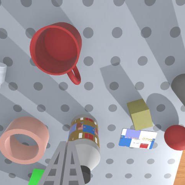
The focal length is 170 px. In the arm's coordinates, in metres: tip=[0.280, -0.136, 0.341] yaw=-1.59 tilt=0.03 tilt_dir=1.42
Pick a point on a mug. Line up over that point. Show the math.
Mug: at (57, 50)
Spot straight below the gripper: (83, 52)
Error right in the image ≈ -0.051 m
Error up in the image ≈ 0.005 m
Image right, in the arm's axes = (cos(yaw), sin(yaw)) = (cos(-1.59), sin(-1.59)) = (-0.019, -1.000)
Image up, in the arm's axes = (-sin(yaw), cos(yaw)) = (1.000, -0.019)
Move = error right · image right + error up · image up = -0.051 · (-0.019, -1.000) + 0.005 · (1.000, -0.019) = (0.006, 0.051) m
New position = tip + move = (0.280, -0.136) + (0.006, 0.051) = (0.286, -0.085) m
Distance to move = √(0.006² + 0.051²) = 0.051 m
Already lined up (within 0.02 m)? 0.051 ≥ 0.02, so no
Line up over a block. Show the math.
Block: at (140, 114)
Spot straight below the gripper: (83, 52)
Error right in the image ≈ 0.113 m
Error up in the image ≈ -0.114 m
Image right, in the arm's axes = (cos(yaw), sin(yaw)) = (cos(-1.59), sin(-1.59)) = (-0.019, -1.000)
Image up, in the arm's axes = (-sin(yaw), cos(yaw)) = (1.000, -0.019)
Move = error right · image right + error up · image up = 0.113 · (-0.019, -1.000) + (-0.114) · (1.000, -0.019) = (-0.116, -0.111) m
New position = tip + move = (0.280, -0.136) + (-0.116, -0.111) = (0.164, -0.247) m
Distance to move = √((-0.116)² + (-0.111)²) = 0.161 m
Already lined up (within 0.02 m)? 0.161 ≥ 0.02, so no
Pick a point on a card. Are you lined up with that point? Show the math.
Card: at (137, 138)
Spot straight below the gripper: (83, 52)
Error right in the image ≈ 0.132 m
Error up in the image ≈ -0.214 m
Image right, in the arm's axes = (cos(yaw), sin(yaw)) = (cos(-1.59), sin(-1.59)) = (-0.019, -1.000)
Image up, in the arm's axes = (-sin(yaw), cos(yaw)) = (1.000, -0.019)
Move = error right · image right + error up · image up = 0.132 · (-0.019, -1.000) + (-0.214) · (1.000, -0.019) = (-0.217, -0.128) m
New position = tip + move = (0.280, -0.136) + (-0.217, -0.128) = (0.063, -0.264) m
Distance to move = √((-0.217)² + (-0.128)²) = 0.252 m
Lined up (within 0.02 m)? 0.252 ≥ 0.02, so no
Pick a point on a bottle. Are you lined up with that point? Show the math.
Bottle: at (86, 142)
Spot straight below the gripper: (83, 52)
Error right in the image ≈ 0.006 m
Error up in the image ≈ -0.144 m
Image right, in the arm's axes = (cos(yaw), sin(yaw)) = (cos(-1.59), sin(-1.59)) = (-0.019, -1.000)
Image up, in the arm's axes = (-sin(yaw), cos(yaw)) = (1.000, -0.019)
Move = error right · image right + error up · image up = 0.006 · (-0.019, -1.000) + (-0.144) · (1.000, -0.019) = (-0.144, -0.003) m
New position = tip + move = (0.280, -0.136) + (-0.144, -0.003) = (0.136, -0.139) m
Distance to move = √((-0.144)² + (-0.003)²) = 0.144 m
Lined up (within 0.02 m)? 0.144 ≥ 0.02, so no
